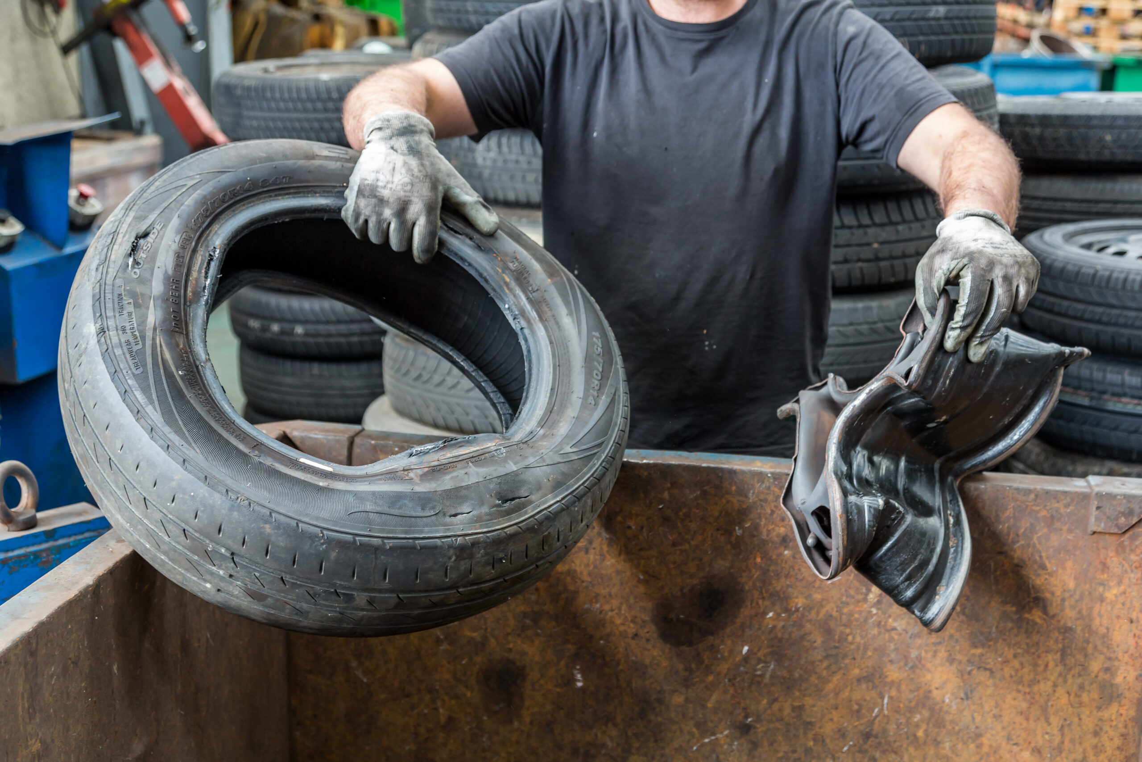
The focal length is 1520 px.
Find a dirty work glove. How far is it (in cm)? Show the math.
Location: (407, 187)
Edge pixels: (364, 126), (439, 233)
Apparent size = √((439 - 364)² + (233 - 126)²) = 131 px
True size ≈ 15.3 cm
Distance = focal length × true size / apparent size = 1520 × 15.3 / 131 = 177.5 cm
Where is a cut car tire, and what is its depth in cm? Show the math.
Location: (311, 501)
Edge pixels: (68, 305), (598, 501)
Apparent size = √((598 - 68)² + (501 - 305)²) = 565 px
True size ≈ 59.0 cm
Distance = focal length × true size / apparent size = 1520 × 59.0 / 565 = 158.7 cm
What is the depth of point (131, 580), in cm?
165.3
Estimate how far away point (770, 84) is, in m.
2.05
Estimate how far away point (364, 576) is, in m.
1.50
